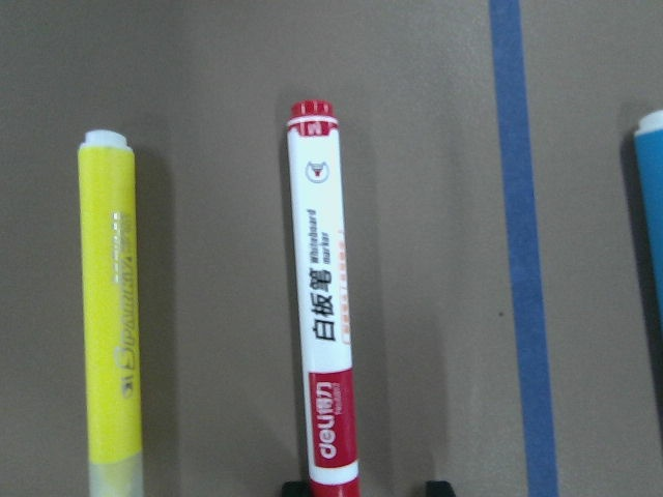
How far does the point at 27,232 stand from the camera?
0.511 feet

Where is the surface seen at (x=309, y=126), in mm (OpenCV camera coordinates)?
(-7, -37, 145)

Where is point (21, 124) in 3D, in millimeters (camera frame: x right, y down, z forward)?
(-101, -41, 156)

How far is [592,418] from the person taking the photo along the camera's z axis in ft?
0.520

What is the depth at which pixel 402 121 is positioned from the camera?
15.7 centimetres

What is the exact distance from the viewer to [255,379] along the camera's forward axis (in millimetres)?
157

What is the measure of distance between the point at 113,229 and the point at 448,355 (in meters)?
0.112

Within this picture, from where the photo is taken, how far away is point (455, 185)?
0.157m

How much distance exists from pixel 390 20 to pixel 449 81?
0.091ft

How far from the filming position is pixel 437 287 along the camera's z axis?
157 millimetres

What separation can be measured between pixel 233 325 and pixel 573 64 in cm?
14.0

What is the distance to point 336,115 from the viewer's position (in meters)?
0.157

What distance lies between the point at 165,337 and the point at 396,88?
0.363 ft

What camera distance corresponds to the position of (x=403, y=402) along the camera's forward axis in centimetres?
15.7

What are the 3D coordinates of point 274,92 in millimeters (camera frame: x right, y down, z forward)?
(-19, -51, 156)

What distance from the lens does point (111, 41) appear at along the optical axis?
15.6cm

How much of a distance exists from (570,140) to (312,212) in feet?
0.290

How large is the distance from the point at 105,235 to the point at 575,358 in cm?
15.4
